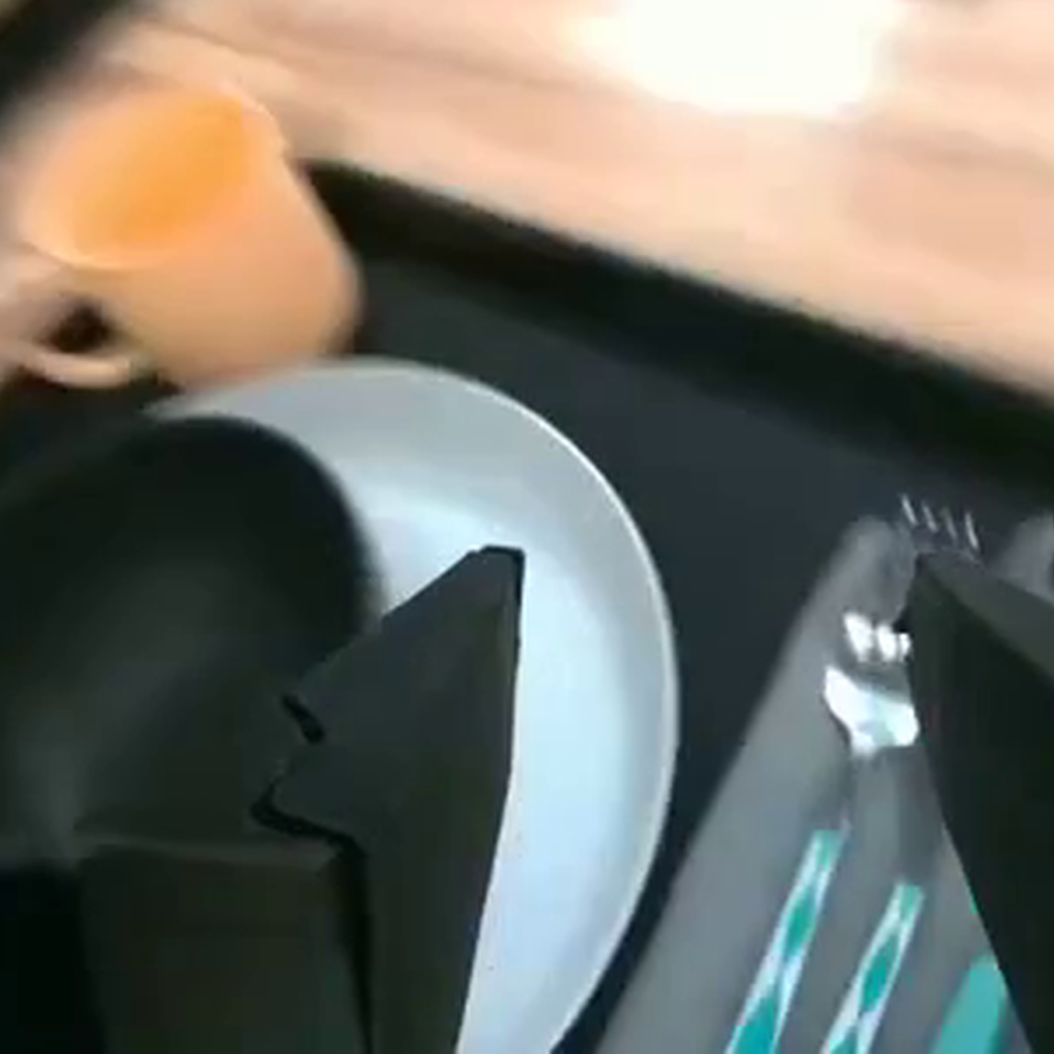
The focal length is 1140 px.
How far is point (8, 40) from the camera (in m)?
0.620
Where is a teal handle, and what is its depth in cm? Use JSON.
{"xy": [768, 999], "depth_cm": 27.4}
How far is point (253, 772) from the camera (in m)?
0.064
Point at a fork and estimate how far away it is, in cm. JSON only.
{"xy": [863, 684], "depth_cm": 31.4}
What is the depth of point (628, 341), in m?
0.417
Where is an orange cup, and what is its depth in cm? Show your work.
Location: (208, 316)
Edges: (21, 239), (332, 230)
Apparent span = √((332 - 21)² + (239 - 230)²) = 311 px
Actual span ≈ 10.2 cm
Depth = focal length · actual span / apparent span = 1140 · 10.2 / 311 = 37.4 cm
